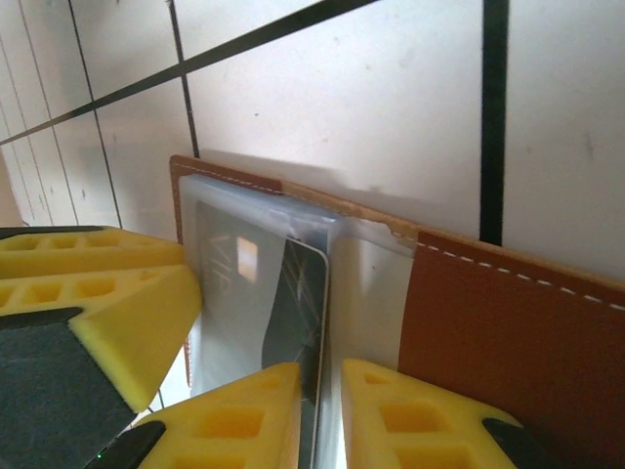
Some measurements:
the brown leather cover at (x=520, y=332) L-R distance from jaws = right by 32 mm
